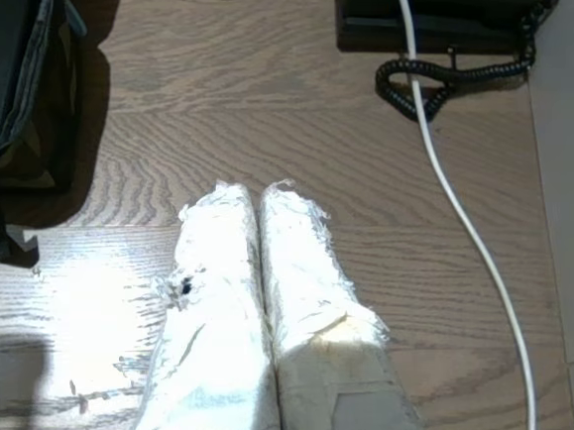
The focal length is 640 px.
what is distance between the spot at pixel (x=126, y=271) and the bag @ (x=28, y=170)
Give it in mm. 148
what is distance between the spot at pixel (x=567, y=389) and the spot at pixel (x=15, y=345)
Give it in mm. 567
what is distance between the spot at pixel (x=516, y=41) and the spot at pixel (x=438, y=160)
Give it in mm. 158
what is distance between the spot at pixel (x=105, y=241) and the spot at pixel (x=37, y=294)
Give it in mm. 91
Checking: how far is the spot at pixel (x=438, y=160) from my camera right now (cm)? 73.9
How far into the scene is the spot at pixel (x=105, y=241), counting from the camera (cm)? 66.7
